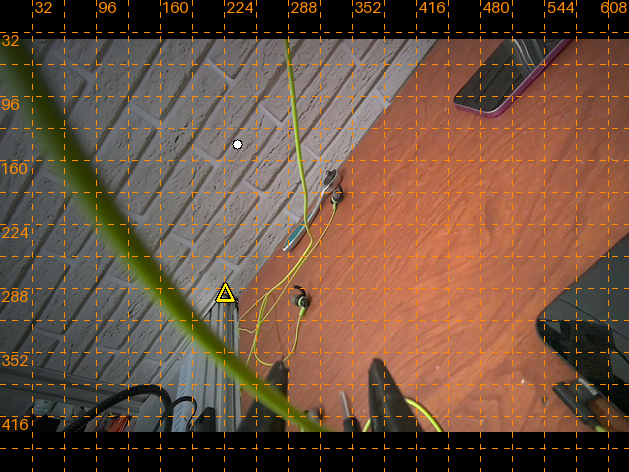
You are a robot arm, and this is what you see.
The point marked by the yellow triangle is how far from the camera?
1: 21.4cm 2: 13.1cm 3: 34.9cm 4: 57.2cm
4
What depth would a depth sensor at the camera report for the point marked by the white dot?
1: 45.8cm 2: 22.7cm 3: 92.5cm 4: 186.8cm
1
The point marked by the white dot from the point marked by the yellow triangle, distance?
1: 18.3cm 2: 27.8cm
2
